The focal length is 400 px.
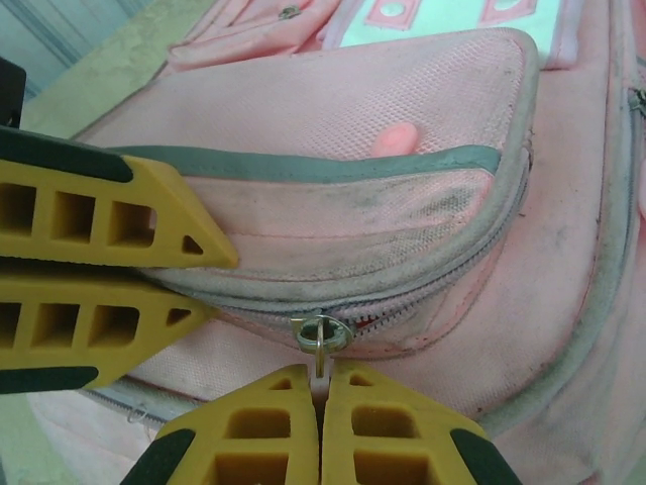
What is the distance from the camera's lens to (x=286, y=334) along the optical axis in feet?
0.359

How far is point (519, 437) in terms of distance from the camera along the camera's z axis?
4.00 inches

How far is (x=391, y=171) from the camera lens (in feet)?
0.374

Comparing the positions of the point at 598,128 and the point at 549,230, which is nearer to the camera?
the point at 549,230

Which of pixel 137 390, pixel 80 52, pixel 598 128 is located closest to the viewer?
pixel 137 390

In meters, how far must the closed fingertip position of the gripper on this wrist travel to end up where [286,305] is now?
0.020

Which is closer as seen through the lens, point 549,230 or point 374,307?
point 374,307

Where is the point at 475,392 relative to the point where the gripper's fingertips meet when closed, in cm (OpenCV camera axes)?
(3.8, 0.4, 0.5)

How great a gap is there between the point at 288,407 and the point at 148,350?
4.8 cm

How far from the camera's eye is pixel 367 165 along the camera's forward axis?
11.8 cm

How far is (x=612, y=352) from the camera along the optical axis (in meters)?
0.110

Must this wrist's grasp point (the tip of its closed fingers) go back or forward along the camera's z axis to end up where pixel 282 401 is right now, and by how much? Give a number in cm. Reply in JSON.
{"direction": "back", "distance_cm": 2.1}

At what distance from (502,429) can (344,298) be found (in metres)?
0.051

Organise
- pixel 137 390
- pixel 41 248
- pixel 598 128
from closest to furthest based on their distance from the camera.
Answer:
pixel 41 248
pixel 137 390
pixel 598 128

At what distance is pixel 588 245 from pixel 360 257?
0.073 meters

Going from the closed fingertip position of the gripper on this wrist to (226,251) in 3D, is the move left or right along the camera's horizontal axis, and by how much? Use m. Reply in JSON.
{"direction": "left", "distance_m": 0.025}

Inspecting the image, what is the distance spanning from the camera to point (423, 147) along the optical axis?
120 mm

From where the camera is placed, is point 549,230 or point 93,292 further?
point 549,230

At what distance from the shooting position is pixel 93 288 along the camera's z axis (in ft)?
0.300

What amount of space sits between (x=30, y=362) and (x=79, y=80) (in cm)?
52.2

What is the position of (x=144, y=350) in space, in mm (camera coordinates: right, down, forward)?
(-45, 28, 100)

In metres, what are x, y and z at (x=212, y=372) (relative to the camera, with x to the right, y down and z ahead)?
(-0.032, 0.039, 0.116)

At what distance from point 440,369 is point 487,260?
3.2cm

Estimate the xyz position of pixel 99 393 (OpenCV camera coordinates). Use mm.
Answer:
(-68, 47, 122)

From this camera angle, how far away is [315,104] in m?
0.151

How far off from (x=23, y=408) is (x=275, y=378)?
12.69 inches

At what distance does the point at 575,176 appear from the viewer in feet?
0.435
